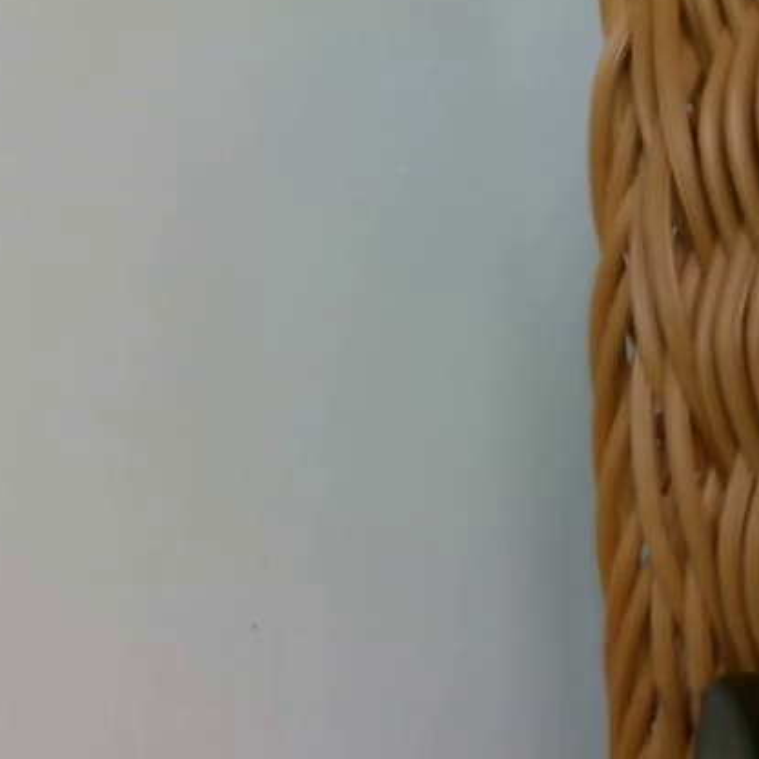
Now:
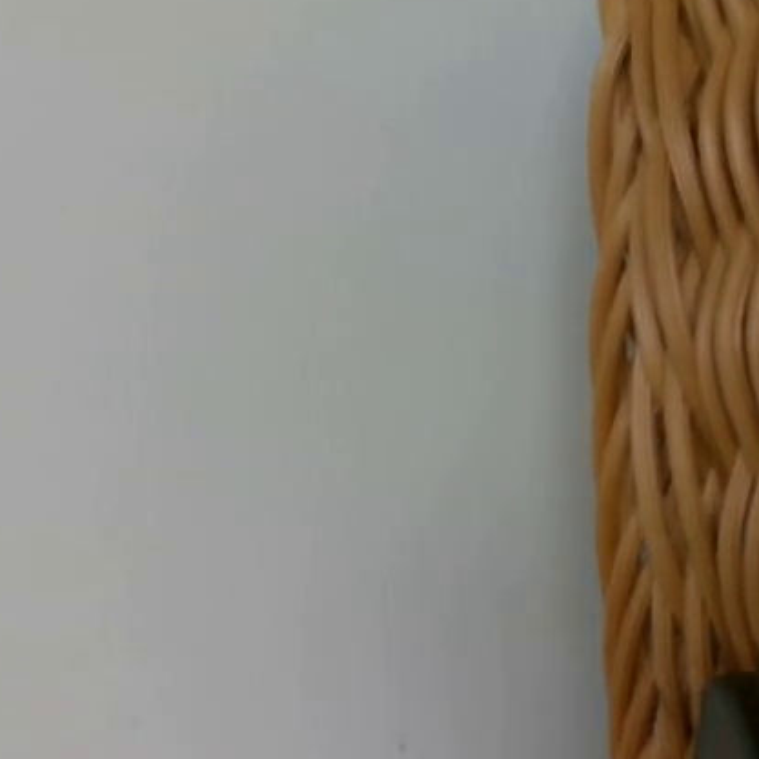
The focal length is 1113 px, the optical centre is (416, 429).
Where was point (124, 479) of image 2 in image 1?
[28, 397]
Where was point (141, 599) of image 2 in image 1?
[37, 487]
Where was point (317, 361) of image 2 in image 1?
[183, 323]
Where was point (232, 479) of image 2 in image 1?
[112, 405]
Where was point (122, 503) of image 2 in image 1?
[26, 415]
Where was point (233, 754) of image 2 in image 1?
[106, 611]
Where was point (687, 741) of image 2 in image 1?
on the gripper
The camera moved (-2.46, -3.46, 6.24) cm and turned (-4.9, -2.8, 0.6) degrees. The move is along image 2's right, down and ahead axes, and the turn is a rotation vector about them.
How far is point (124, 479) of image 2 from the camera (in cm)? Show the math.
Match in image 1: (28, 397)
Lens distortion: small
Without the rotation = (28, 397) rotated by (4.9, 2.8, -0.6) degrees = (85, 306)
Disparity in y = 306 - 479 = -173 px
Pixels from centre = 306 - 429 = -123 px
Depth = (focal length * move down - pixels from centre * move ahead) / disparity = (1113 * (-3.46) - (-123) * 6.24) / (-173) = (-3850.98 - (-767.52)) / (-173) = -3083.46 / (-173) = 17.8 cm
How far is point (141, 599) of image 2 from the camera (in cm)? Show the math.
Match in image 1: (37, 487)
Lens distortion: small
Without the rotation = (37, 487) rotated by (4.9, 2.8, -0.6) degrees = (97, 395)
Disparity in y = 395 - 599 = -204 px
Pixels from centre = 395 - 429 = -34 px
Depth = (focal length * move down - pixels from centre * move ahead) / disparity = (1113 * (-3.46) - (-34) * 6.24) / (-204) = (-3850.98 - (-212.16)) / (-204) = -3638.82 / (-204) = 17.8 cm
